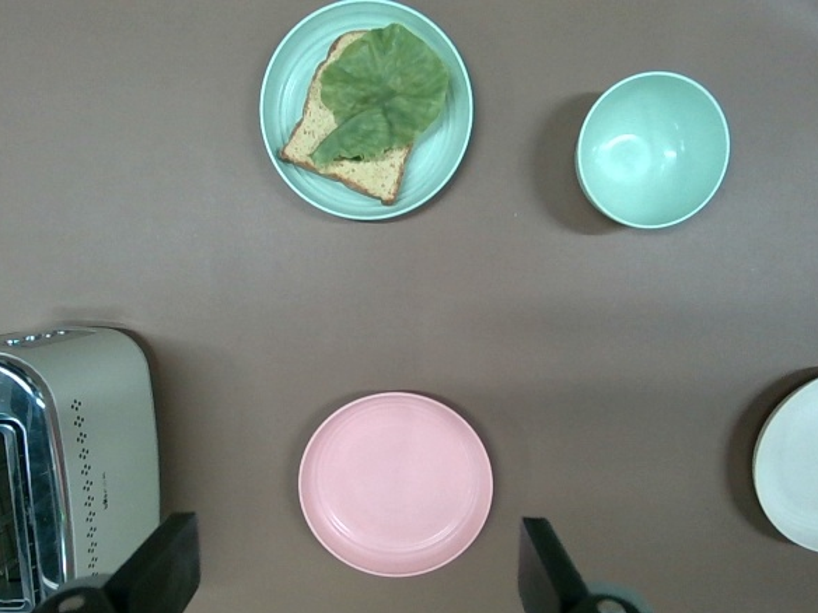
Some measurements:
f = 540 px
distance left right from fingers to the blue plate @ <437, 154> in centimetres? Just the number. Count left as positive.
-5.2
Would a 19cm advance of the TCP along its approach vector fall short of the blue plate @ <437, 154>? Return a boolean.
True
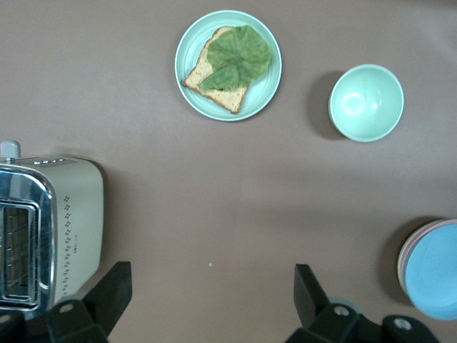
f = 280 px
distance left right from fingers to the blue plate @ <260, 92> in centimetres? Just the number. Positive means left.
-6.8
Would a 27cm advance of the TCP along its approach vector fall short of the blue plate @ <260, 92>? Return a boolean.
True
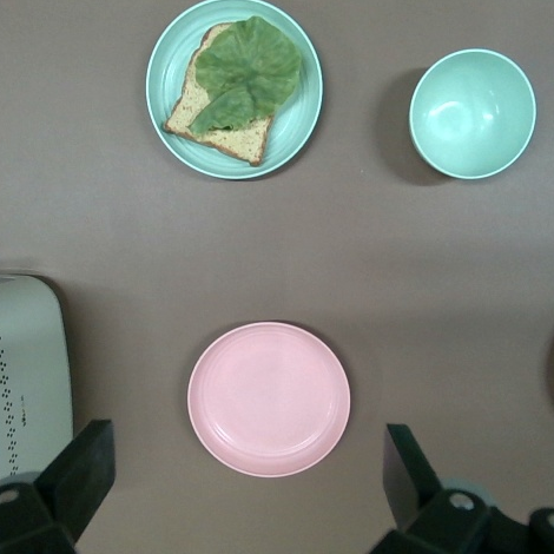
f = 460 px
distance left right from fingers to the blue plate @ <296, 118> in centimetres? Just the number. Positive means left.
-3.0
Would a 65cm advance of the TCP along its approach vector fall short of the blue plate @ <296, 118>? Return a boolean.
False
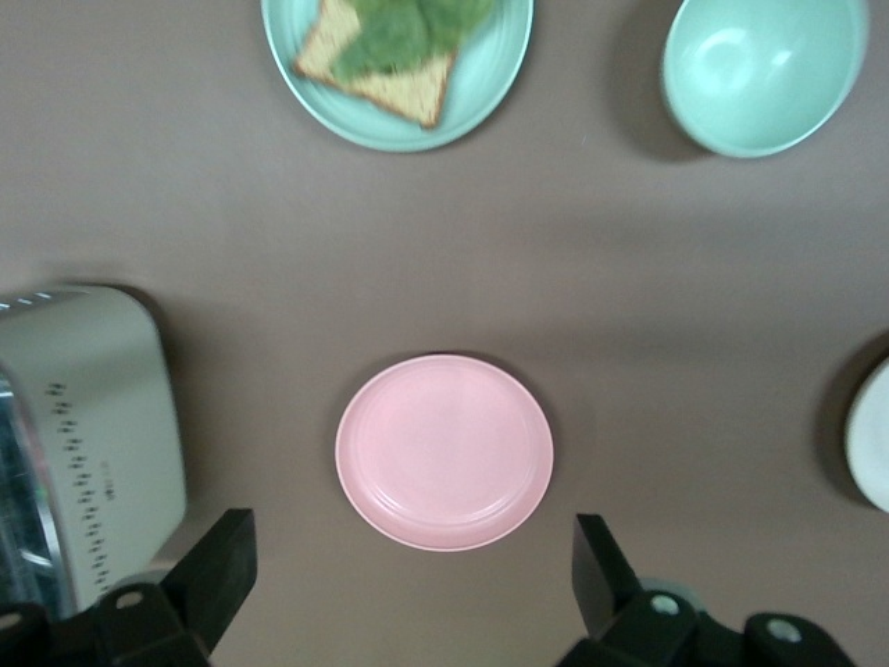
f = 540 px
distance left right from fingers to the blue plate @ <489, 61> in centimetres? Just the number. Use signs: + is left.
-4.1
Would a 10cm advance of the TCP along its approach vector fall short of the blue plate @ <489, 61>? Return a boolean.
True
